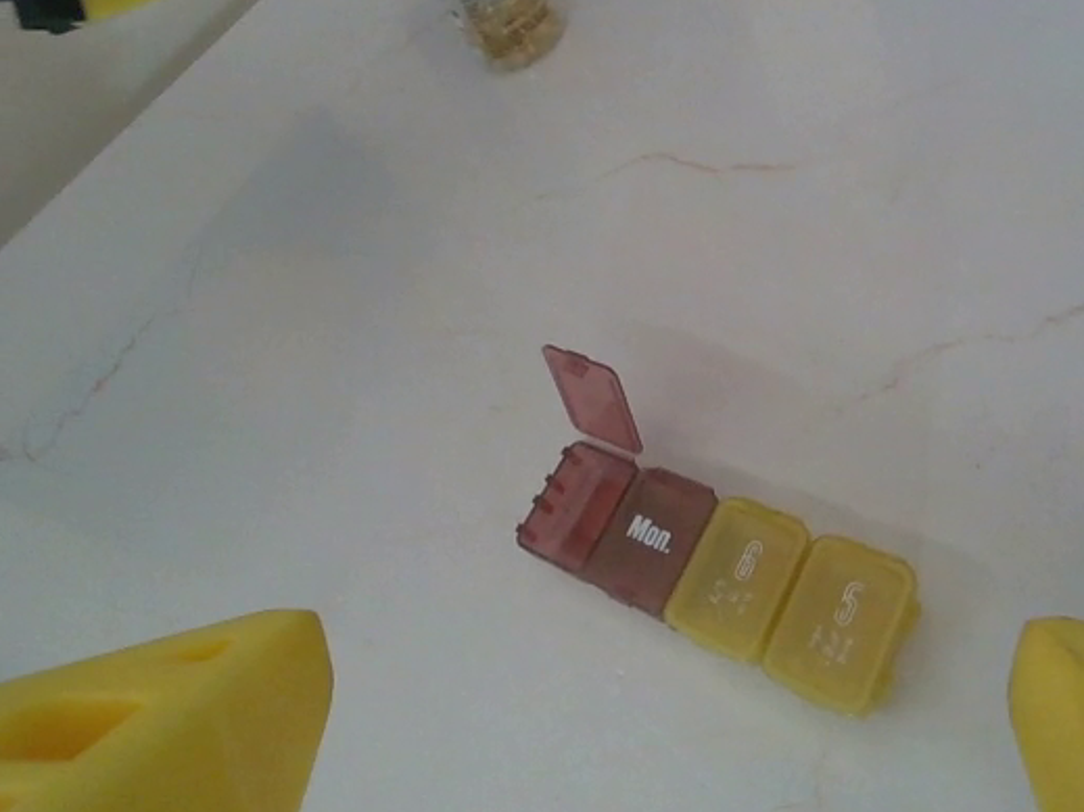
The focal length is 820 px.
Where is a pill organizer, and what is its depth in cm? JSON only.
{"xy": [715, 581], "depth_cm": 22.1}
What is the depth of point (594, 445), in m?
0.259
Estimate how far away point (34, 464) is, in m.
0.390
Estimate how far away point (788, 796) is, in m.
0.209
